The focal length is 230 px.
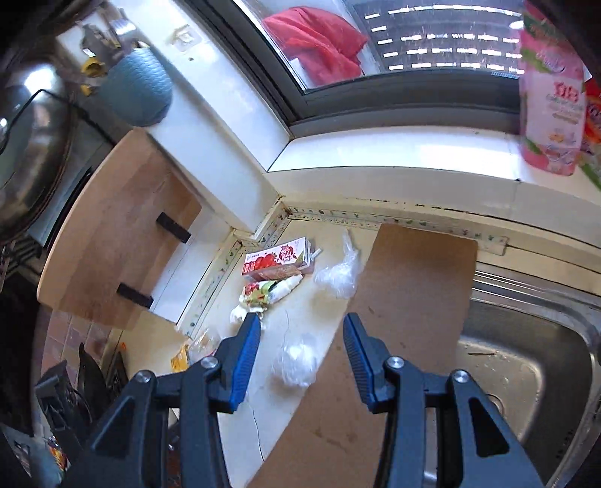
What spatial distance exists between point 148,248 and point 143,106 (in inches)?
9.63

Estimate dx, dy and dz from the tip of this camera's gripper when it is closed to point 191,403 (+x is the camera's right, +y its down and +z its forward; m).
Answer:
(-0.036, 0.010, -0.073)

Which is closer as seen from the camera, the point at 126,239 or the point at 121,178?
the point at 121,178

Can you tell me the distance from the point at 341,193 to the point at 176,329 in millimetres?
458

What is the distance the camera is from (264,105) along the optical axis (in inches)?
15.54

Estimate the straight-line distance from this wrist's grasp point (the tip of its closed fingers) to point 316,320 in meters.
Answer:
0.229

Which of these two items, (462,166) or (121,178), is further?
(121,178)

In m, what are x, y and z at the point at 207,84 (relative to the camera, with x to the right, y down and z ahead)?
(-0.164, -0.305, 0.295)

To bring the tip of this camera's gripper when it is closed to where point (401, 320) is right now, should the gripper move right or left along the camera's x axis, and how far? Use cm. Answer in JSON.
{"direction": "right", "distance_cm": 13.1}

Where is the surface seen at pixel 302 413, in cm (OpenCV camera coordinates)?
(0.3, 21.7, 26.9)

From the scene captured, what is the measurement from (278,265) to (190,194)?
8.54 inches

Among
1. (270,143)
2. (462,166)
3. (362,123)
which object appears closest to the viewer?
(462,166)

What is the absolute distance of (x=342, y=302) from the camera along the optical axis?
34.2cm

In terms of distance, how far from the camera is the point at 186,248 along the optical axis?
1.494 feet

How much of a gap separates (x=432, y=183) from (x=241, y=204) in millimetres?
344

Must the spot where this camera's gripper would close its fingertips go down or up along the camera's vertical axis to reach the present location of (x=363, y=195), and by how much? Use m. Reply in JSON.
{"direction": "up", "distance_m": 0.140}

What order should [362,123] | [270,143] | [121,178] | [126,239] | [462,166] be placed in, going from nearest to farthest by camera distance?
[462,166] < [121,178] < [126,239] < [362,123] < [270,143]

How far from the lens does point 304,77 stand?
380mm

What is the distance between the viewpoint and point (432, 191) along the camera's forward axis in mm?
275

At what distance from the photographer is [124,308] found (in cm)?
33.2

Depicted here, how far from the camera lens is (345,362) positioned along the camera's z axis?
0.284m

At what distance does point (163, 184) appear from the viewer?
0.329 m

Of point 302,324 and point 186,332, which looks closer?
point 302,324

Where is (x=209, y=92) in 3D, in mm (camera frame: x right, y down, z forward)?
(-160, -291, 305)

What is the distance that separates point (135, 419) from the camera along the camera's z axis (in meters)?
0.045

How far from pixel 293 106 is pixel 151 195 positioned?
34.7cm

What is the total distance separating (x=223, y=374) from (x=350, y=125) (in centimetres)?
42.8
